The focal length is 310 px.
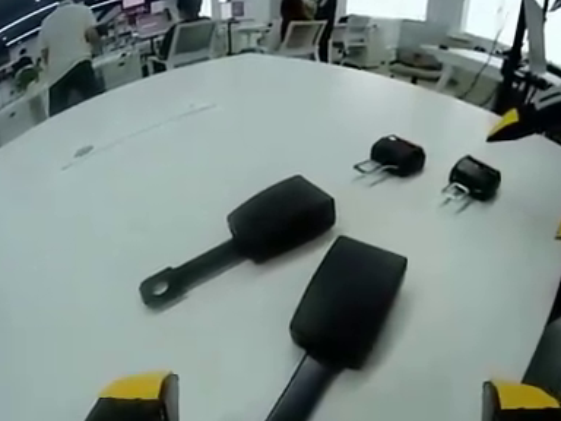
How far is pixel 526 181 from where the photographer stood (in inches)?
11.88

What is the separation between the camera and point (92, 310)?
7.37 inches

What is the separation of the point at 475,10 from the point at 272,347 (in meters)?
4.485

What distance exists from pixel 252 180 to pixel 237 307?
0.149 m

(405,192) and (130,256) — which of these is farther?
(405,192)

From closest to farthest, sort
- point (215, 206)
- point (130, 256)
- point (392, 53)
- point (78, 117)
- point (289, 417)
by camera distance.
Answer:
1. point (289, 417)
2. point (130, 256)
3. point (215, 206)
4. point (78, 117)
5. point (392, 53)

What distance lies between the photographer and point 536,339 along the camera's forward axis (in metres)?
0.142

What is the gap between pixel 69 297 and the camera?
0.639ft

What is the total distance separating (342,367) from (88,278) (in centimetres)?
20.2

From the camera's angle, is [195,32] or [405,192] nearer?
[405,192]

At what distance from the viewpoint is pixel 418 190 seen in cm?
28.5

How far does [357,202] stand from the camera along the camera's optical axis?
27.2 cm

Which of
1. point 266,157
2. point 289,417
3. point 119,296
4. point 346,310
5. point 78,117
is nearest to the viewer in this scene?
point 289,417

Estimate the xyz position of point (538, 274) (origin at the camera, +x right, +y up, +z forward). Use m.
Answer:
(0.210, -0.049, 0.186)

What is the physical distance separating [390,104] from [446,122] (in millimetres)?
106

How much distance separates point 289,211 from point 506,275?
17.6 cm

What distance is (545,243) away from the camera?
21.3cm

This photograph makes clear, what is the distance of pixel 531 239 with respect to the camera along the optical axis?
0.720ft

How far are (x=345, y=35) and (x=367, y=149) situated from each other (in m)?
3.488

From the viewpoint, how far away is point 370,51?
331.3 cm

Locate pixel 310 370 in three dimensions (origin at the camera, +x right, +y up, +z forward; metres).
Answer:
(0.014, -0.085, 0.149)

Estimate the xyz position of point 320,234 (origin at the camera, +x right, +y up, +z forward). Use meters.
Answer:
(0.031, -0.019, 0.238)

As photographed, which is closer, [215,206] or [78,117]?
[215,206]
